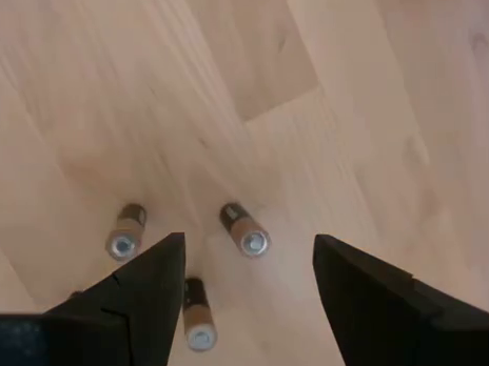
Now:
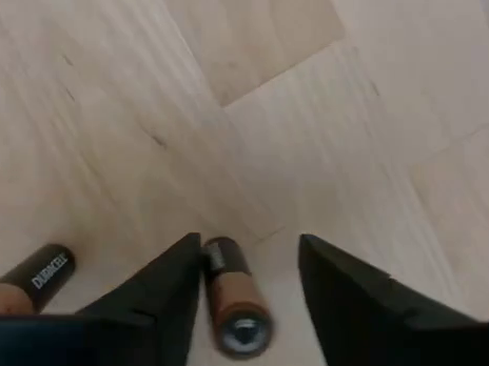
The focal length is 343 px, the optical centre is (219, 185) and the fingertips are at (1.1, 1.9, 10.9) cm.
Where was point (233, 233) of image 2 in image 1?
[244, 200]
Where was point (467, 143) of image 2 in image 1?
[388, 151]
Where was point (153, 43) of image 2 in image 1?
[205, 84]
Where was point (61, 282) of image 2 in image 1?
[142, 225]
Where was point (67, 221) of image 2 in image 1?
[142, 189]
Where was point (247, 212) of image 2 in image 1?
[253, 188]
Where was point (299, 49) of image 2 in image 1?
[292, 91]
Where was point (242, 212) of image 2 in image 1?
[250, 188]
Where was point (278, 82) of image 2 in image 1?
[278, 110]
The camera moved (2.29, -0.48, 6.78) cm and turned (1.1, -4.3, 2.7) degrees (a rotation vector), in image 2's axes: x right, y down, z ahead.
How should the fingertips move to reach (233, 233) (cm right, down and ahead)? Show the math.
In image 1: (244, 200)
Lens distortion: small
With the camera's turn undone = (244, 200) rotated by (-1.1, 4.3, -2.7) degrees = (271, 205)
Parallax in x = 271 - 233 = 38 px
Pixels from centre = 271 - 219 = 52 px
Depth = (focal length * move right - pixels from centre * move ahead) / parallax = (343 * 2.29 - 52 * 6.78) / 38 = (785.47 - 352.56) / 38 = 432.91 / 38 = 11.4 cm
Right of the camera = (x - centre x) * depth / focal length = (233 - 219) * 11.4 / 343 = 0.5 cm
Down from the camera = (y - centre y) * depth / focal length = (233 - 185) * 11.4 / 343 = 1.6 cm
From the fingertips = (right, down, depth) - fingertips = (0.5, 1.6, 11.4) - (1.1, 1.9, 10.9) = (-0.6, -0.3, 0.5) cm
Would the fingertips close on that exact spot? maybe
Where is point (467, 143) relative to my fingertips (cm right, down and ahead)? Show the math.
In image 1: (388, 151)
Lens distortion: small
With the camera's turn undone = (388, 151) rotated by (-1.1, 4.3, -2.7) degrees = (419, 148)
Parallax in x = 419 - 467 = -48 px
Pixels from centre = 419 - 219 = 200 px
Depth = (focal length * move right - pixels from centre * move ahead) / parallax = (343 * 2.29 - 200 * 6.78) / (-48) = (785.47 - 1356) / (-48) = -570.53 / (-48) = 11.9 cm
Right of the camera = (x - centre x) * depth / focal length = (467 - 219) * 11.9 / 343 = 8.6 cm
Down from the camera = (y - centre y) * depth / focal length = (143 - 185) * 11.9 / 343 = -1.5 cm
From the fingertips = (right, down, depth) - fingertips = (8.6, -1.5, 11.9) - (1.1, 1.9, 10.9) = (7.5, -3.4, 1.0) cm
Would the fingertips close on that exact spot? no
